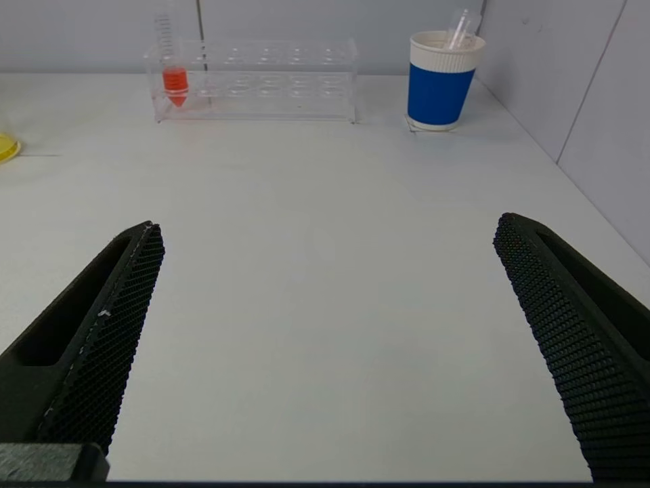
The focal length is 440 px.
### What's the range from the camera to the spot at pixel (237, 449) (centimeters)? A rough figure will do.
around 21 centimeters

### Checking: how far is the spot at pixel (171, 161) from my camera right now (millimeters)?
around 435 millimeters

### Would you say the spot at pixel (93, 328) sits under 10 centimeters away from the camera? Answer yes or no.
yes

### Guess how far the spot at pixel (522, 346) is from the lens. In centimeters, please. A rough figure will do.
around 27 centimeters

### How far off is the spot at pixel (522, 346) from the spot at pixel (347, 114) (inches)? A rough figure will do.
around 14 inches

